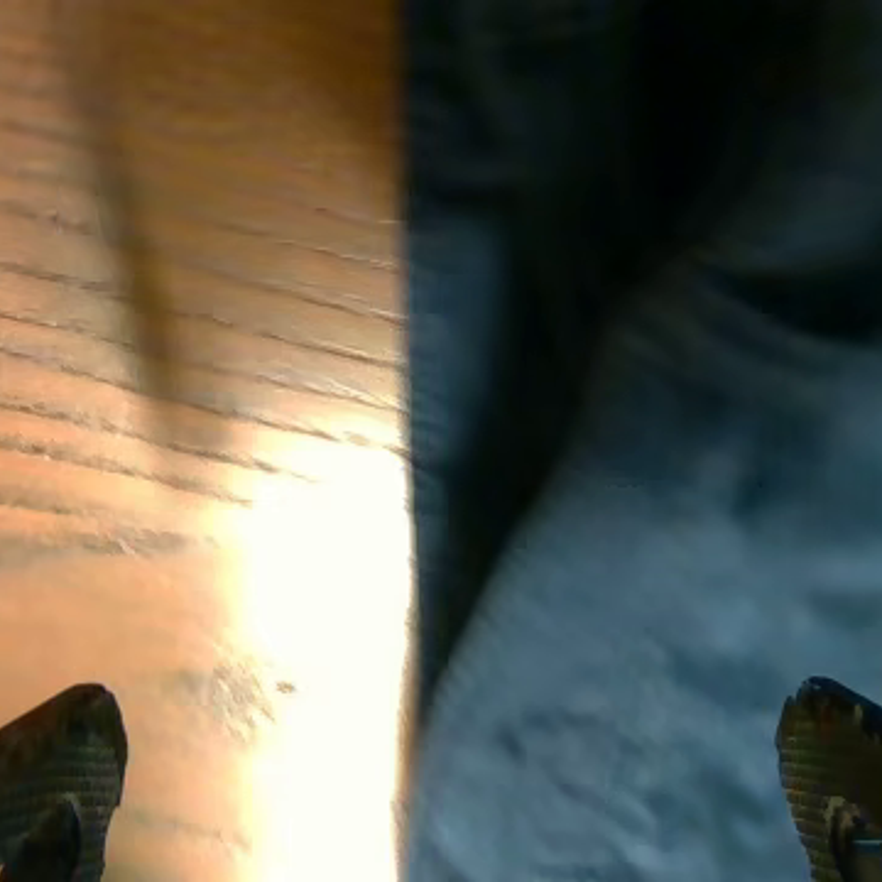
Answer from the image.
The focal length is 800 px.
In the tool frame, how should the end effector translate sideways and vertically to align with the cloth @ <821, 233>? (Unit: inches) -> Move 2.3in right and 1.9in up.
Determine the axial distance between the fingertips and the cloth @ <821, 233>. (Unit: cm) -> Close to 5.3cm.
